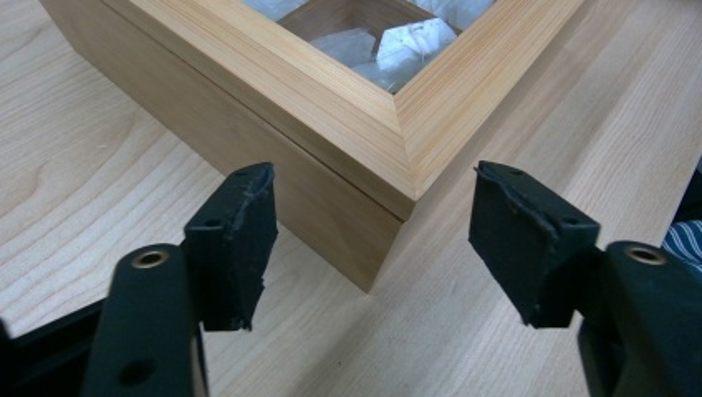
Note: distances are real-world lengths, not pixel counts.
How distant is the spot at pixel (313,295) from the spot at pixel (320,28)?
4.4 in
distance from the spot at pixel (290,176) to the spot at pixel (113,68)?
5.2 in
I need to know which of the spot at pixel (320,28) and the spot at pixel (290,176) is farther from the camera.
the spot at pixel (320,28)
